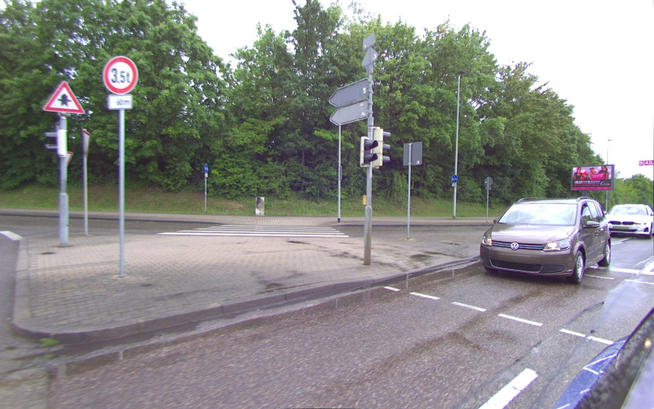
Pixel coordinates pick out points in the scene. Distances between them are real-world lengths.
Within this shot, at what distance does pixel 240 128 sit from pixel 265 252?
17780 millimetres

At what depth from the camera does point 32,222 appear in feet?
45.4

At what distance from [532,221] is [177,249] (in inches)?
344

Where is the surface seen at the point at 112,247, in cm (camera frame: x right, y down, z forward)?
(-518, 111, 836)

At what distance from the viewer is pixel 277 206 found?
24.4 m

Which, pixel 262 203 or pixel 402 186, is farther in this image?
pixel 402 186

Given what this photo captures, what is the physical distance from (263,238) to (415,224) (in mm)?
11098

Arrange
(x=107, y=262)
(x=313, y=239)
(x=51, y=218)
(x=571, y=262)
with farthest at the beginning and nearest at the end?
(x=51, y=218) → (x=313, y=239) → (x=107, y=262) → (x=571, y=262)

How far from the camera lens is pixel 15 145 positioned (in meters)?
23.6

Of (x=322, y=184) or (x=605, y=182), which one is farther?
(x=605, y=182)

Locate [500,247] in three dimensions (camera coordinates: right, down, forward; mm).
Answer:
(3539, 894, 6710)

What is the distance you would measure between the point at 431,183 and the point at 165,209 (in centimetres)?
2170

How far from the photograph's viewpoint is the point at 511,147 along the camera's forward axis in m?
31.0

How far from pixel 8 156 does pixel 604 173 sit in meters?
54.7

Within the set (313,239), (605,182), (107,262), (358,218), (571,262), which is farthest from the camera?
(605,182)

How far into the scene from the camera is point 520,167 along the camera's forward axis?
35555mm

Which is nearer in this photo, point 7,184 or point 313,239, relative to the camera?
point 313,239

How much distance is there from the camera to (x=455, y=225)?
20138 mm

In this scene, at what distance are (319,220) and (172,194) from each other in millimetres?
11602

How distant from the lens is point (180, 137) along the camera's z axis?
76.4 ft

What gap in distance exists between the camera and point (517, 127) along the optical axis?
2931 centimetres

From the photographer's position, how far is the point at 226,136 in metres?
24.3

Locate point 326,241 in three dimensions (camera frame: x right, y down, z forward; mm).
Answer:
(111, 1247, 10655)
